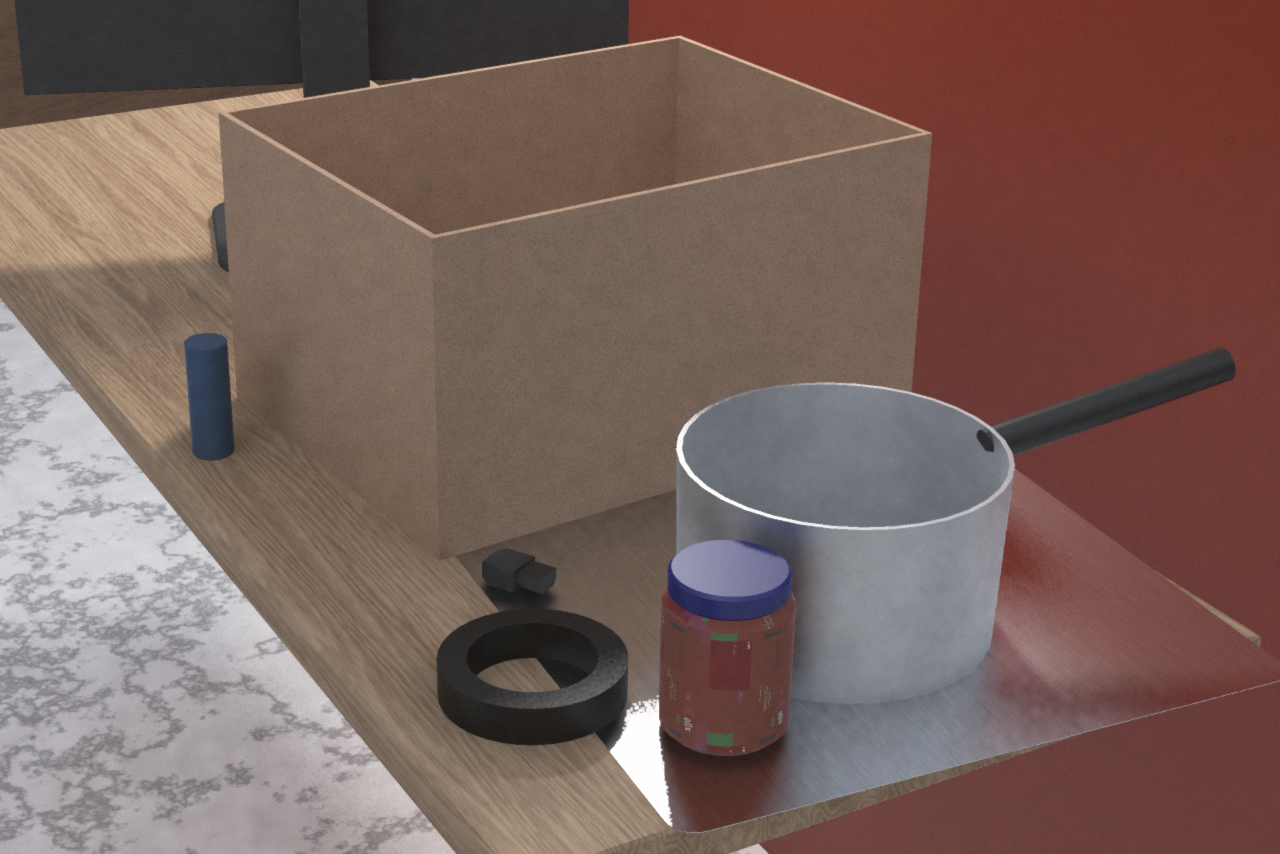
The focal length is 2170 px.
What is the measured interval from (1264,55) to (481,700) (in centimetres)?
76.7

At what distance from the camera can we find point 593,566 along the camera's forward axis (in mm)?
1392

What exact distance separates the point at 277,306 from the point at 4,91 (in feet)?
9.09

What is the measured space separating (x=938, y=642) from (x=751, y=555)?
13.3 cm

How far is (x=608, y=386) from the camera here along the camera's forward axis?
1424 millimetres

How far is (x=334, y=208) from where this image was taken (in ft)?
4.60

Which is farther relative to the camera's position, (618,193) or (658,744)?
(618,193)

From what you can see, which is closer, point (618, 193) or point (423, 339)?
point (423, 339)

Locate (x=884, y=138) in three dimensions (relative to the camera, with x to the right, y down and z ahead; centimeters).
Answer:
(17.4, -20.6, 154.7)

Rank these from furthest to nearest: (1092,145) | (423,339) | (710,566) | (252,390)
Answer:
1. (1092,145)
2. (252,390)
3. (423,339)
4. (710,566)

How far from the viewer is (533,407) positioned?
139.4 cm

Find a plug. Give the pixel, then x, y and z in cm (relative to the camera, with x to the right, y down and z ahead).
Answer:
[517,571], at (-7.7, 9.0, 135.4)

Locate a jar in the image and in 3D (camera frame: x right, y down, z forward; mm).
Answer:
(726, 647), at (46, 118, 1162)

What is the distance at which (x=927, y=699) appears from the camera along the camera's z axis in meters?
1.26

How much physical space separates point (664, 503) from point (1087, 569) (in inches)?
11.21

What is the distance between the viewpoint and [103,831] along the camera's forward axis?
2460 millimetres

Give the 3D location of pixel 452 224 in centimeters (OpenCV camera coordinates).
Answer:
(-14.4, -15.6, 166.6)

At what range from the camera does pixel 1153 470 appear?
1749 mm

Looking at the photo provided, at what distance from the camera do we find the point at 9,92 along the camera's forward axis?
160.42 inches
